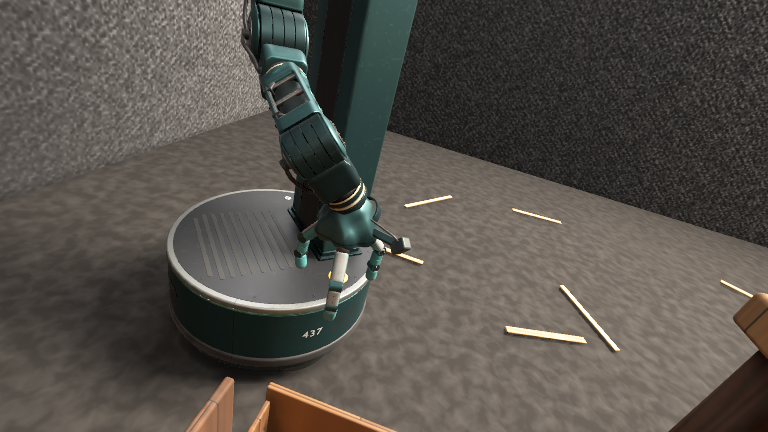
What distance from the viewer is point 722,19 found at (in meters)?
2.14

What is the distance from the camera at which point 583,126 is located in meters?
2.57

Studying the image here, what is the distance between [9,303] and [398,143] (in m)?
2.22

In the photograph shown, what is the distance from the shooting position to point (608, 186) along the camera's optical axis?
8.878 ft

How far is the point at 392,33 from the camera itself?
69.3 centimetres

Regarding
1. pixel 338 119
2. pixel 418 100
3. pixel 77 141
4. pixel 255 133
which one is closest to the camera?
pixel 338 119

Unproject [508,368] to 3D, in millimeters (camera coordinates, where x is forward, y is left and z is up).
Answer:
(1078, -374, -458)

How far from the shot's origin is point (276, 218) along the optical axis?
102.7 cm

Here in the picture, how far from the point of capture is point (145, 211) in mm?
1312

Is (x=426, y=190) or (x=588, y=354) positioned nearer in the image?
(x=588, y=354)

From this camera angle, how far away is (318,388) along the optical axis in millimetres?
882

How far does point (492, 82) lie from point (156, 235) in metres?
2.31

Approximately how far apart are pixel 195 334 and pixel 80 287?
42.6cm

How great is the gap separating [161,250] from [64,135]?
2.024 ft

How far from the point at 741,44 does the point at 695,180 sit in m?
0.87

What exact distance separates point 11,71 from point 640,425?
2.13 metres

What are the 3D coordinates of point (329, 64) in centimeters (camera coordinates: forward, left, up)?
(78.5, 11.9, 33.1)

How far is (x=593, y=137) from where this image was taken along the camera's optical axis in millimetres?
2585

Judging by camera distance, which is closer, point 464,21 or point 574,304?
point 574,304

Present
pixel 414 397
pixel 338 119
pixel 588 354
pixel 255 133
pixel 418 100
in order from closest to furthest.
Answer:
1. pixel 338 119
2. pixel 414 397
3. pixel 588 354
4. pixel 255 133
5. pixel 418 100

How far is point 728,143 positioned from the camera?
240.7 centimetres

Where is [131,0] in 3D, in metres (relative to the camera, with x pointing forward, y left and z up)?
(1.386, 0.974, 0.831)

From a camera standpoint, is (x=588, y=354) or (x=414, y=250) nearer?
(x=588, y=354)
